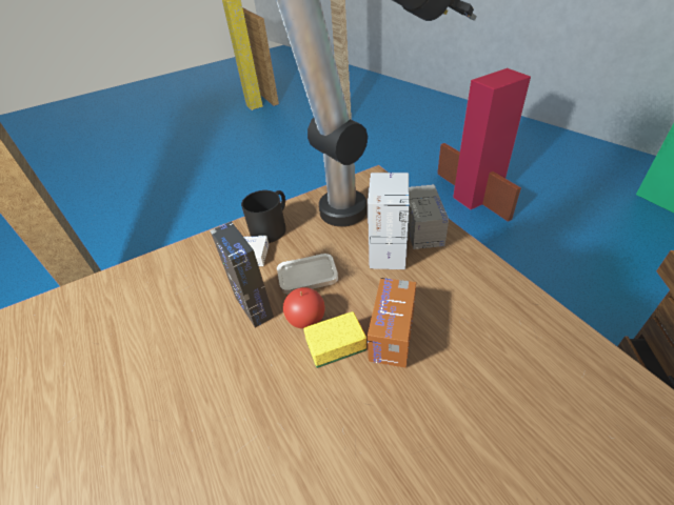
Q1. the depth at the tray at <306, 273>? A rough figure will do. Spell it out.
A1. eighty-two centimetres

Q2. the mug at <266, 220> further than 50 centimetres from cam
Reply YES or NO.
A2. YES

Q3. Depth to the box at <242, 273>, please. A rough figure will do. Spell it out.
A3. sixty-four centimetres

